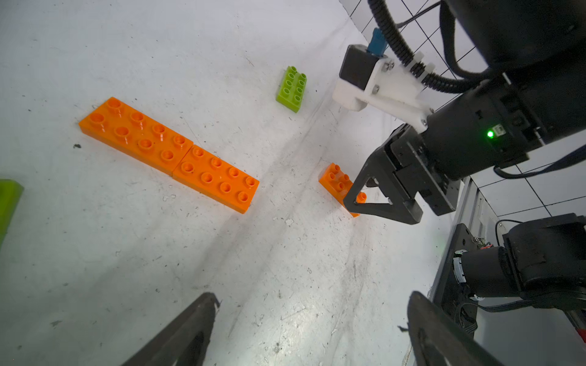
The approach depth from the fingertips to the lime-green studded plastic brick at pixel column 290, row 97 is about 21.8 centimeters.
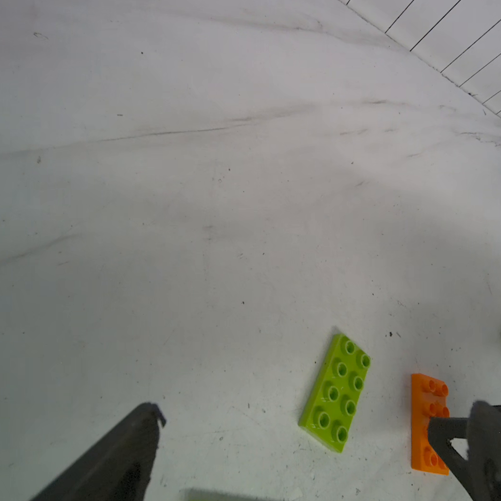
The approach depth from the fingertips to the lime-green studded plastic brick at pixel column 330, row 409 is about 7.6 centimeters.
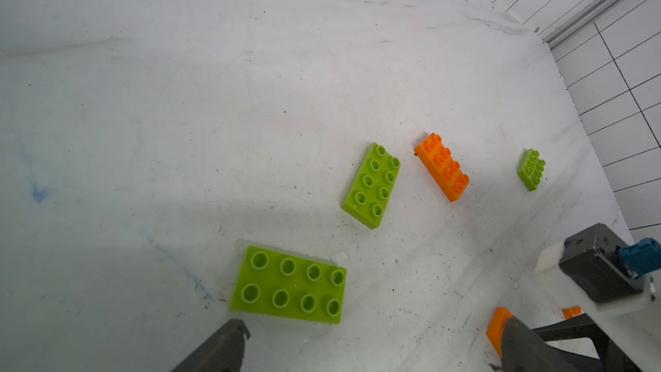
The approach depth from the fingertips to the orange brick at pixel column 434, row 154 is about 18.5 centimeters.
